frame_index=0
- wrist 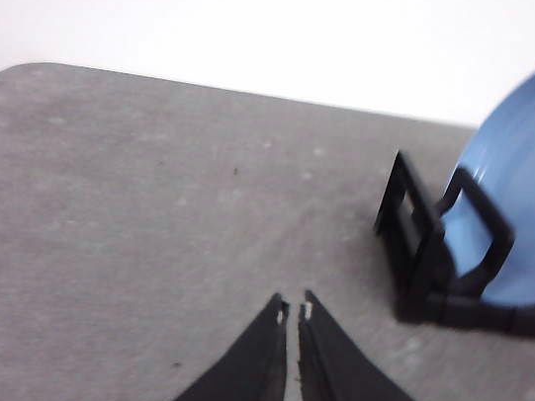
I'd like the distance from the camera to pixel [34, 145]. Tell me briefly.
46.8cm, roughly.
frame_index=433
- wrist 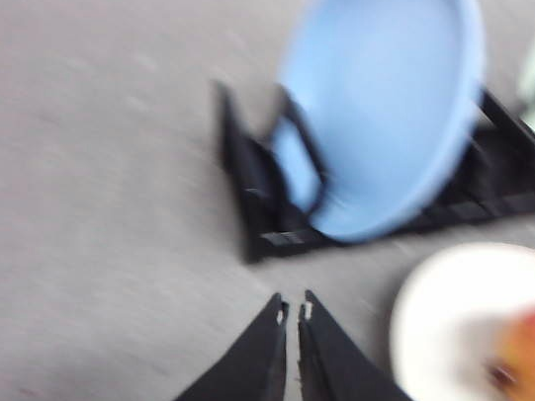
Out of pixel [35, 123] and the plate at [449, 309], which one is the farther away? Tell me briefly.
Looks like pixel [35, 123].
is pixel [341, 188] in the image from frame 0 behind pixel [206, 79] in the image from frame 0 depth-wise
no
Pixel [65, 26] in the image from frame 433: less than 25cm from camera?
no
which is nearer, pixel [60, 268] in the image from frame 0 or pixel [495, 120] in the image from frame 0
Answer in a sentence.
I'd say pixel [60, 268] in the image from frame 0.
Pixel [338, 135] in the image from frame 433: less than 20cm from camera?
no
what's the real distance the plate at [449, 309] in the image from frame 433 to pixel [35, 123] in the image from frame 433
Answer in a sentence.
It's about 38.7cm.
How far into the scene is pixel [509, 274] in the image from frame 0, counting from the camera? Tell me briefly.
About 31.7cm from the camera.
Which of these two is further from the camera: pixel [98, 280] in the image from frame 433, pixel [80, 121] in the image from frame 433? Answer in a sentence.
Pixel [80, 121] in the image from frame 433, it's more distant.
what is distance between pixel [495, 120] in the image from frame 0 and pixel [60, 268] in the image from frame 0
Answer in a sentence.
The distance is about 37.1cm.
